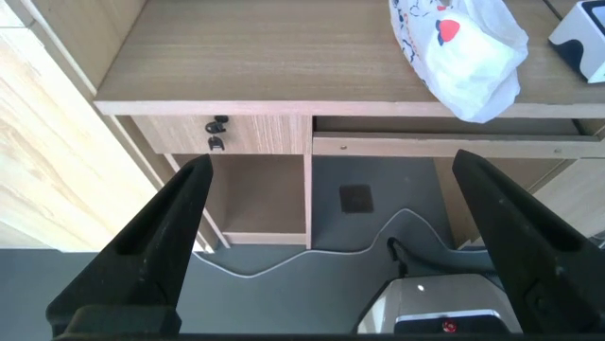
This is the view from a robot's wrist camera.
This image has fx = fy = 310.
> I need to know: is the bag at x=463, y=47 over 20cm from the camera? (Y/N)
Y
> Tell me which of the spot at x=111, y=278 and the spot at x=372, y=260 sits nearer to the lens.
The spot at x=111, y=278, by the look of it.
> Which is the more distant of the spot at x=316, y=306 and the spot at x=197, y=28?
That would be the spot at x=316, y=306.
